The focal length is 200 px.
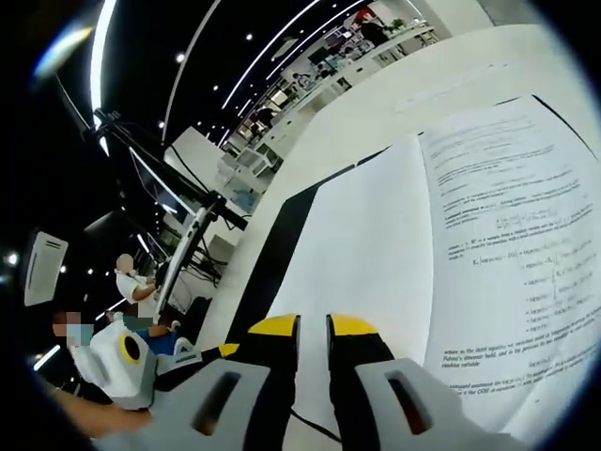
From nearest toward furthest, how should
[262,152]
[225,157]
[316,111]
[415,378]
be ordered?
1. [415,378]
2. [316,111]
3. [262,152]
4. [225,157]

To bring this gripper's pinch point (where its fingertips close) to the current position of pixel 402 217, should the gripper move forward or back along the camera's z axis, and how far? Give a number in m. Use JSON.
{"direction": "forward", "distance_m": 0.029}

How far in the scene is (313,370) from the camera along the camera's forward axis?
13.0 cm

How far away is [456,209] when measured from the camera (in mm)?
115

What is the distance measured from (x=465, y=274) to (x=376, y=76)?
822 mm

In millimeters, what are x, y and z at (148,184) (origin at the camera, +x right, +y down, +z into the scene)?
(-459, -131, 421)

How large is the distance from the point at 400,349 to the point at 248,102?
5999 mm

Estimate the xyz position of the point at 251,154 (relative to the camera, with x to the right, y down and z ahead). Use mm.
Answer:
(-923, -1214, 2927)

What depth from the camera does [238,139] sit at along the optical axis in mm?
4683

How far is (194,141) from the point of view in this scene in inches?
147.55

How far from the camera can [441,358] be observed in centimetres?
7.2

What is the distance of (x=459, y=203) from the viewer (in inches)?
4.50

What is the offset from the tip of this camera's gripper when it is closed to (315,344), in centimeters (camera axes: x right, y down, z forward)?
(0.1, 3.4, 2.1)

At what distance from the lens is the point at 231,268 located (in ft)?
1.441

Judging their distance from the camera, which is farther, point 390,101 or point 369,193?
point 390,101

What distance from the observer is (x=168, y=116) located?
2.537m

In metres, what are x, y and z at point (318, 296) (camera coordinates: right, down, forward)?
(0.009, 0.062, 0.180)

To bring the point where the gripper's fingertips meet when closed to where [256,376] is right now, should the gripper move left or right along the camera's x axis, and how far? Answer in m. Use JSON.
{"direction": "left", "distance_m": 0.021}

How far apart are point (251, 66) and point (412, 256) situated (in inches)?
229.65

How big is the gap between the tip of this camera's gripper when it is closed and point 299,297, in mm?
78

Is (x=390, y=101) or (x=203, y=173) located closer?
(x=390, y=101)

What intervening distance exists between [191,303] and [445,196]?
1854 millimetres

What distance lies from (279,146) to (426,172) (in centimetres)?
275.6

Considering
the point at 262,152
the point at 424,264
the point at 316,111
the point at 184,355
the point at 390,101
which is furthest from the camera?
the point at 262,152

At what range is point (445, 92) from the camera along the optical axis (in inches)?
8.08
